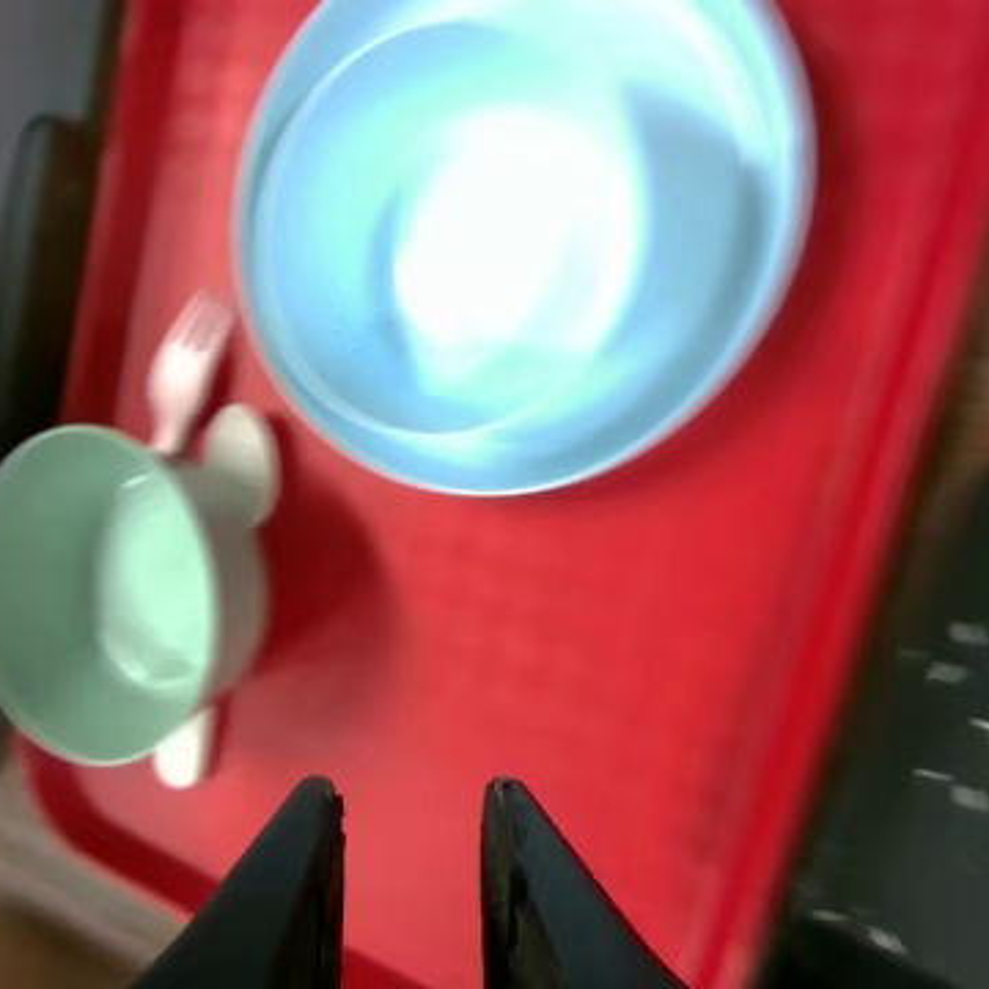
how much further does the gripper need to advance to be level with the red tray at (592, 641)
In cm, please. Number only.
17.7
How far must the fingertips go to be at the light blue bowl at (531, 160) in cm? Number only.
24.5
The red tray - right of the hand or not?
yes
